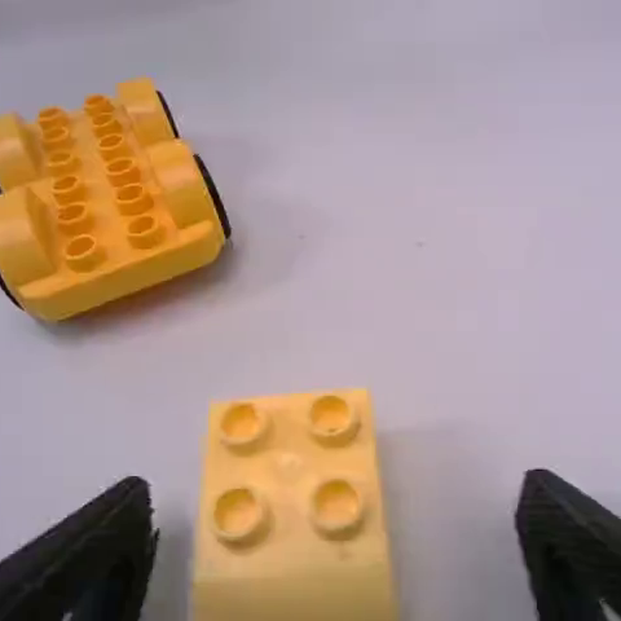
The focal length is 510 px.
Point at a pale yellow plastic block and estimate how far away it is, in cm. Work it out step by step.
Position in the image: (290, 537)
Opposite edges: (201, 505), (383, 505)
Size in pixels = 383 - 201 = 182 px
Physical size ≈ 3.0 cm
Distance from the camera = focal length × physical size / size in pixels = 510 × 3.0 / 182 = 8.4 cm
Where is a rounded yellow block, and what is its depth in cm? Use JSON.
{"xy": [9, 149], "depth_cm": 15.3}
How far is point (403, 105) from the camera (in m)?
0.211
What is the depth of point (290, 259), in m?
0.156
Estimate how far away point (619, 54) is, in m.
0.225
